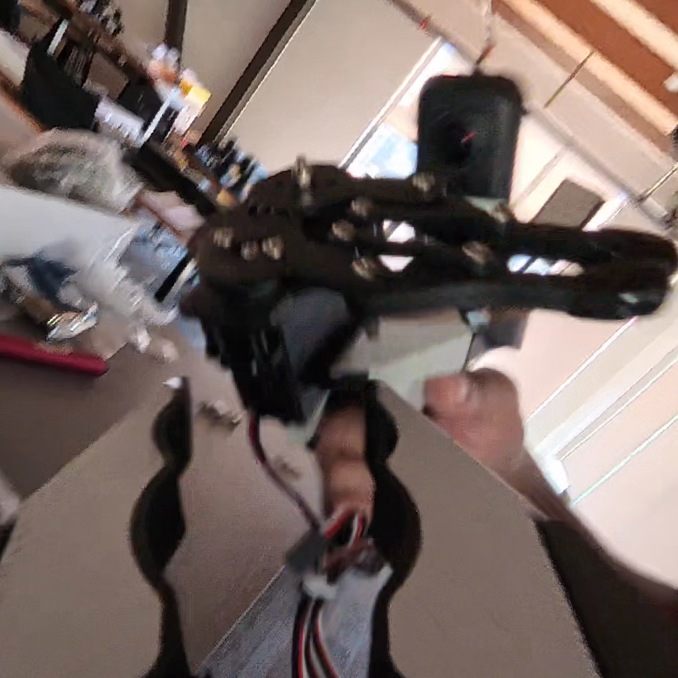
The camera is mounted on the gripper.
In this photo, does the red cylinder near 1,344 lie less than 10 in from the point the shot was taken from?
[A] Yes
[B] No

[B] No

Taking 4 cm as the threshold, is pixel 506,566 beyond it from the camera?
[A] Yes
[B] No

[A] Yes

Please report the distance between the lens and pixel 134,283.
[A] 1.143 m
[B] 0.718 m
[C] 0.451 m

[B] 0.718 m

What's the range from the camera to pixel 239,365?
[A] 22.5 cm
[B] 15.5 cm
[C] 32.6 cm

[B] 15.5 cm

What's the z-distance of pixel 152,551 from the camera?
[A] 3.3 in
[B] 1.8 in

[A] 3.3 in

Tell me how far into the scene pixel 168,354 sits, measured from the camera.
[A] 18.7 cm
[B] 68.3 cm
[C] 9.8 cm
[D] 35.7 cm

[B] 68.3 cm

